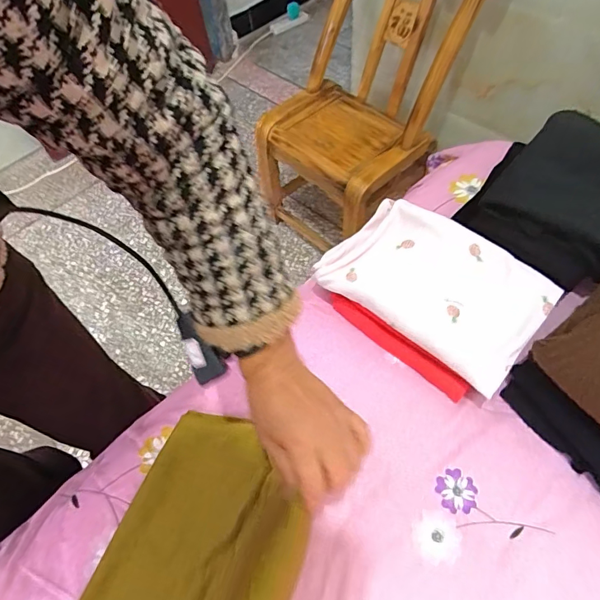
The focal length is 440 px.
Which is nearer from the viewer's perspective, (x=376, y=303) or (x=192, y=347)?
(x=192, y=347)

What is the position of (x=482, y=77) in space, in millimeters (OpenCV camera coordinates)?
(452, -551, 1096)

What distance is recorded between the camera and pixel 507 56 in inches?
39.47

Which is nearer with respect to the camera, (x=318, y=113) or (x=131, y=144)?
(x=131, y=144)

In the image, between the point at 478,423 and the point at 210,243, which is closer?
the point at 210,243

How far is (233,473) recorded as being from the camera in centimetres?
51.3

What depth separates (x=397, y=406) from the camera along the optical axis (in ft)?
1.79

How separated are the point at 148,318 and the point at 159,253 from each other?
241 mm

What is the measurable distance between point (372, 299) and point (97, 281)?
3.466 ft

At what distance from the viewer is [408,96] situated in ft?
3.90

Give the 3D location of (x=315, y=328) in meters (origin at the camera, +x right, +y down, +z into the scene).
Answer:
(0.023, 0.040, 0.625)

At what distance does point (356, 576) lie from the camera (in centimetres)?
46.2

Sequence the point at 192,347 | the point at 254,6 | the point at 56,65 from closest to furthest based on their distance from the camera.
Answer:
1. the point at 56,65
2. the point at 192,347
3. the point at 254,6

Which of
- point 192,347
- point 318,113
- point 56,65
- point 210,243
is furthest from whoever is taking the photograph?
point 318,113

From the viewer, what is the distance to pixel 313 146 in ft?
3.68

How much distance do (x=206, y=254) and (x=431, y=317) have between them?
312mm

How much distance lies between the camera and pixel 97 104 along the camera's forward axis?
236 millimetres

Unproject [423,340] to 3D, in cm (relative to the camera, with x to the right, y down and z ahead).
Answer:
(15.0, 4.9, 53.6)

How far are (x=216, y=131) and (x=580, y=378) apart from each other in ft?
1.41

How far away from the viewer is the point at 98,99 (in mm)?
233

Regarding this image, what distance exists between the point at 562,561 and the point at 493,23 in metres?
1.12

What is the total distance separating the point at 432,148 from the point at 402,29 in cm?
27.1

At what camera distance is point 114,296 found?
132.0 cm
